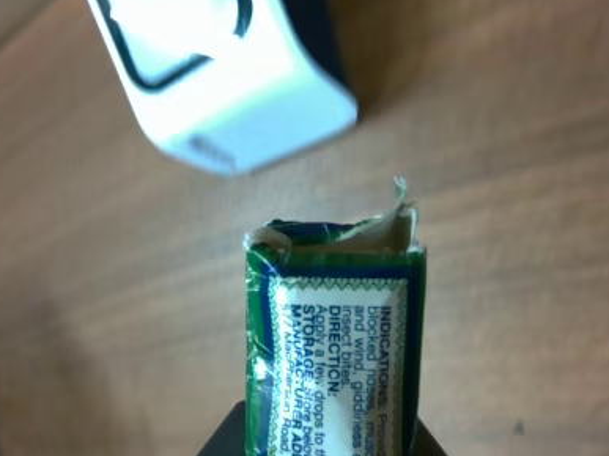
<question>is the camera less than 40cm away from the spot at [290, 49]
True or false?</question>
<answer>True</answer>
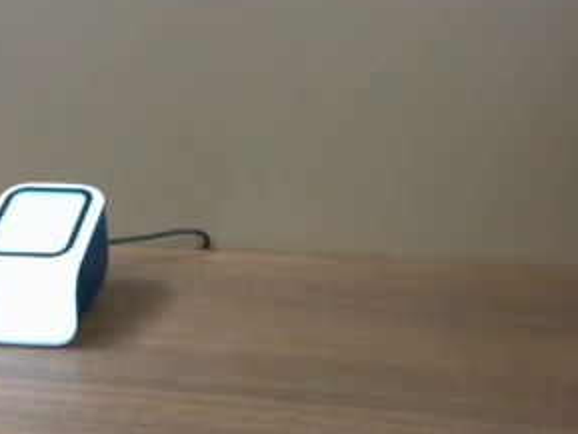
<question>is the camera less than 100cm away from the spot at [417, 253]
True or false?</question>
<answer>True</answer>
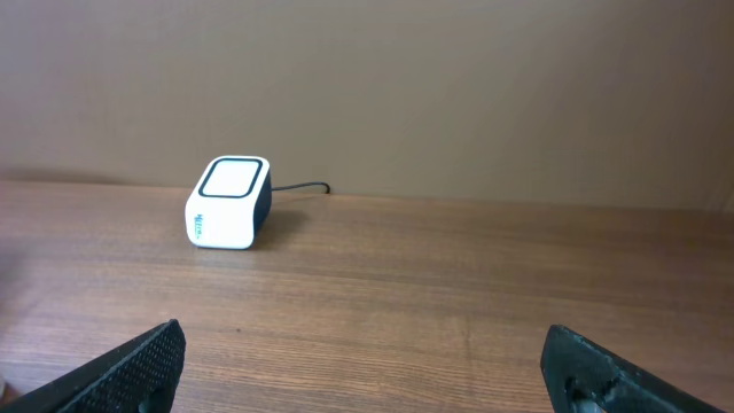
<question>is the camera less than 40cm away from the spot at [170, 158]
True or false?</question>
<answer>False</answer>
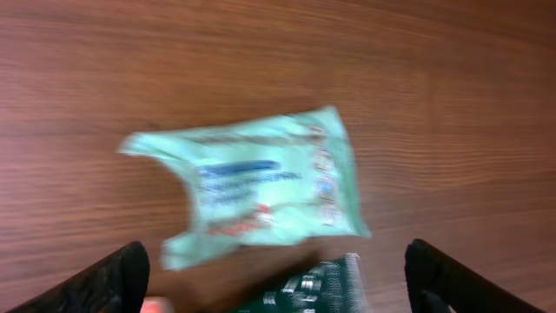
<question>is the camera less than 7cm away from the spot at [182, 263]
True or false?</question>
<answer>False</answer>
